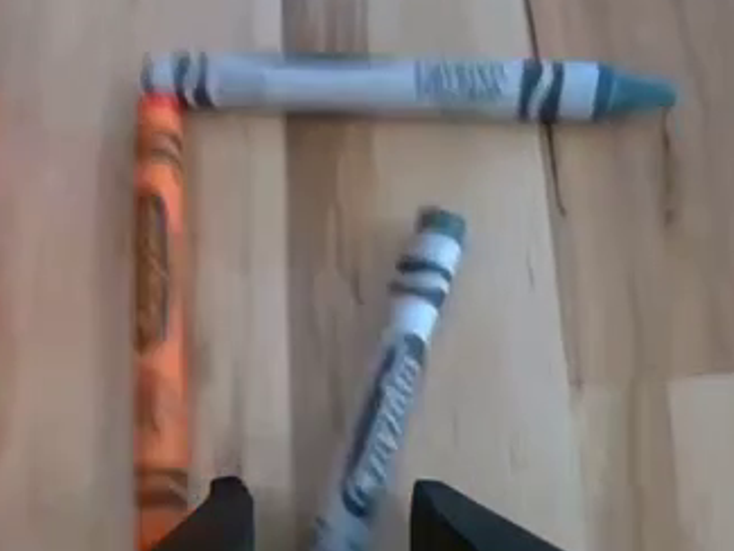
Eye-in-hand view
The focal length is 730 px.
**Question:** Suppose a gust pushed the grey crayon near (538,91) leftward in the camera's view. Would that bring it nearer to the orange crayon near (161,249) side to side? Format: JSON
**Answer:** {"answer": "yes"}

**Question:** Sorting detections by x descending, would the grey crayon near (538,91) come after or before an object sitting exactly at the image centre? Format: JSON
**Answer:** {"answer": "before"}

